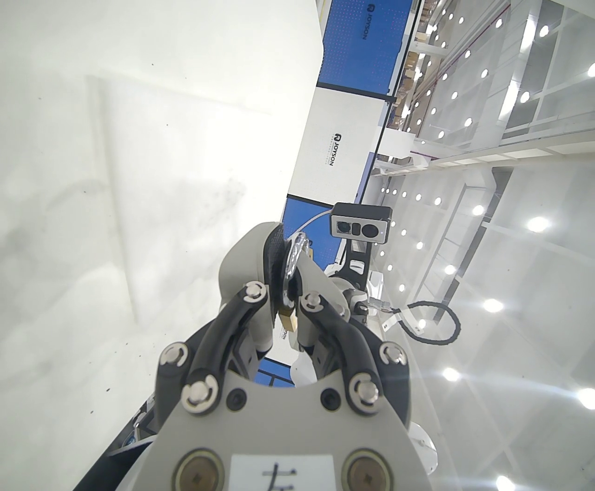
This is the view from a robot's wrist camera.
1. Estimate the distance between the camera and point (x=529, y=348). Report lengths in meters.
4.20 meters
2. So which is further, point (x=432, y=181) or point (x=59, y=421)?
point (x=432, y=181)
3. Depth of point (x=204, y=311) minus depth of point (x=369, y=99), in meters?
-2.30 meters
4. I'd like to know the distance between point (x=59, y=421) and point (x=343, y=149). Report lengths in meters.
3.22 meters
